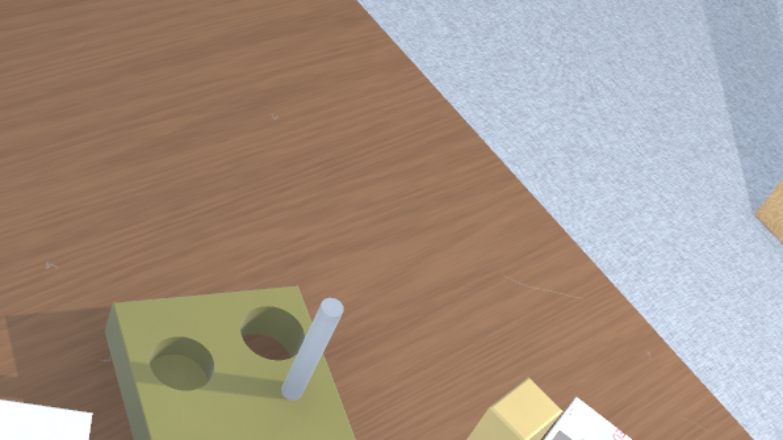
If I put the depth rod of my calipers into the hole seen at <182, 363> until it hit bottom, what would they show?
1.3 centimetres.
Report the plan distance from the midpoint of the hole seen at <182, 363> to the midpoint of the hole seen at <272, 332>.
4.2 centimetres.
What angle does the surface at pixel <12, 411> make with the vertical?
90 deg.
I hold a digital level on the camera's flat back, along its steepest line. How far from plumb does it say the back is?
45 deg.
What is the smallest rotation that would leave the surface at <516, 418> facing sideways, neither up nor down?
90 deg.
